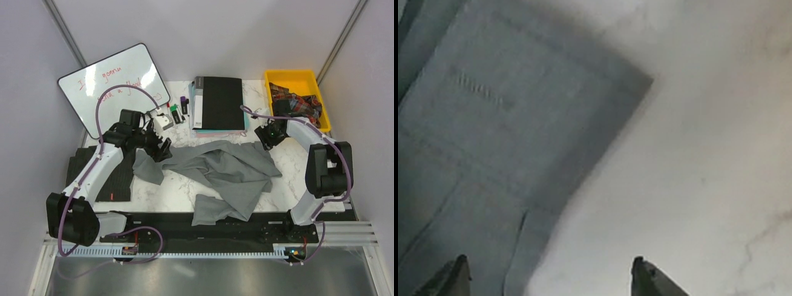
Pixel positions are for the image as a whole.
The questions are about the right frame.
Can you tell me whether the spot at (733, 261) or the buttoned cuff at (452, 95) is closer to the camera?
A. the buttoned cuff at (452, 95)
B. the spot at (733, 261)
A. the buttoned cuff at (452, 95)
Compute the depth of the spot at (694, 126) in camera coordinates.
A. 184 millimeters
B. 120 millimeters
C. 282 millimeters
A. 184 millimeters
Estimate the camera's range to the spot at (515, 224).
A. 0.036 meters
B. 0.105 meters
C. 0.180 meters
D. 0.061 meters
C. 0.180 meters
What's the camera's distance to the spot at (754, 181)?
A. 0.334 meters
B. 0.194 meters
B. 0.194 meters
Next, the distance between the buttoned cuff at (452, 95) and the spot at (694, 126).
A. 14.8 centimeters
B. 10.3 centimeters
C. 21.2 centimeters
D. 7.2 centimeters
D. 7.2 centimeters
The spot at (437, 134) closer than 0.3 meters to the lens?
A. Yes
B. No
A. Yes
